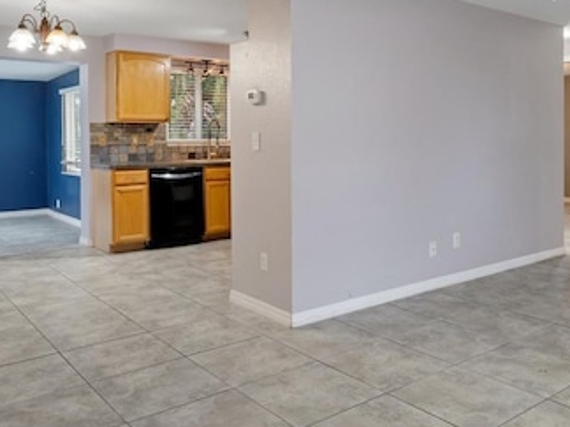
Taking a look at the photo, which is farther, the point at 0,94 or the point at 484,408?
the point at 0,94

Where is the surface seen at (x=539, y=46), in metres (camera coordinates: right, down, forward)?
(2.51, -1.65, 5.35)

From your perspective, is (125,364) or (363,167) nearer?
(125,364)

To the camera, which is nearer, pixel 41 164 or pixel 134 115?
pixel 134 115

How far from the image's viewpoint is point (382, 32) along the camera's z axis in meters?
4.14

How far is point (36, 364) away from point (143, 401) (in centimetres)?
87

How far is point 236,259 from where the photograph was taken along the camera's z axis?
14.7 feet

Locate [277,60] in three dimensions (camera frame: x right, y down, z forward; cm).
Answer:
(-5, -105, 385)

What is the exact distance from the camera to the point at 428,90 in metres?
4.47

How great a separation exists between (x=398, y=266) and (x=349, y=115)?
4.12 feet

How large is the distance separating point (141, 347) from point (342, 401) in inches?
55.1

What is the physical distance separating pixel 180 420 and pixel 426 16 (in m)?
3.41

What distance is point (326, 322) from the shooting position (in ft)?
13.1

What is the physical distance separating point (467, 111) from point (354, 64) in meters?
1.34

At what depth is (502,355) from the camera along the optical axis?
10.8 feet

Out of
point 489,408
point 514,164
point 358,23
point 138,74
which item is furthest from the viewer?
point 138,74

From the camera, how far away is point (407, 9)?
168 inches

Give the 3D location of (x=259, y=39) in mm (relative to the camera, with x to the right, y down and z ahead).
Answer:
(-176, -1249, 4022)

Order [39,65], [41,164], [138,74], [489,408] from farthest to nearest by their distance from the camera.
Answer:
1. [41,164]
2. [39,65]
3. [138,74]
4. [489,408]

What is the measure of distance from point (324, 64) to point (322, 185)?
2.74 ft

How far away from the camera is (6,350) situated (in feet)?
12.0

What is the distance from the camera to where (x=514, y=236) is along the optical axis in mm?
5332

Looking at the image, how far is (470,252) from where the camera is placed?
495 centimetres
